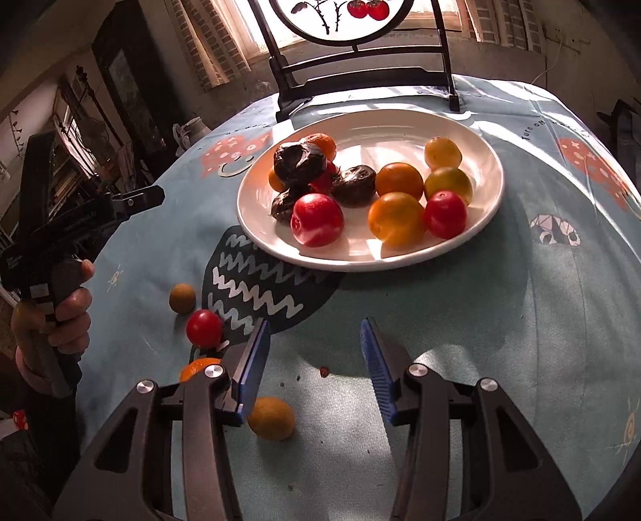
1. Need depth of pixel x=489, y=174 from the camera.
16.8 centimetres
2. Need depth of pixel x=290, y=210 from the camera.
20.1 centimetres
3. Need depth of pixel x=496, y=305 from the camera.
12.4 centimetres
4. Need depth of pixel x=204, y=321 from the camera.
16.5 centimetres
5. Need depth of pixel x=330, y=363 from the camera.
14.2 centimetres
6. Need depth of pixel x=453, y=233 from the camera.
13.5 centimetres
